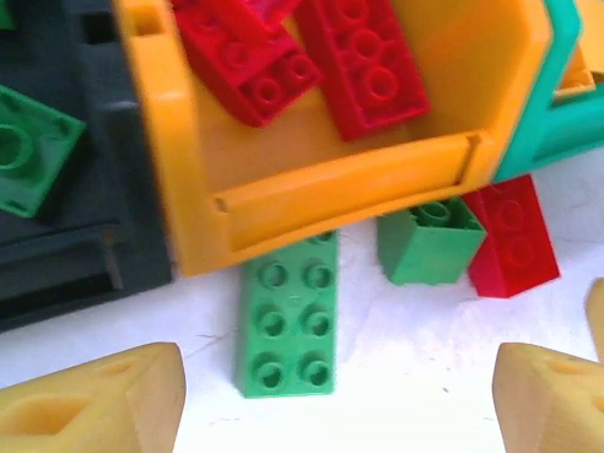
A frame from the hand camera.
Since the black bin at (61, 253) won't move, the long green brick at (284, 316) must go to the left in the image to meet it.
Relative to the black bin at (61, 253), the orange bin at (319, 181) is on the right in the image.
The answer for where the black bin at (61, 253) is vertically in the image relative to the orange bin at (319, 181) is down.
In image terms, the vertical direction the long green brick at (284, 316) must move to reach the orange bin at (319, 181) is up.
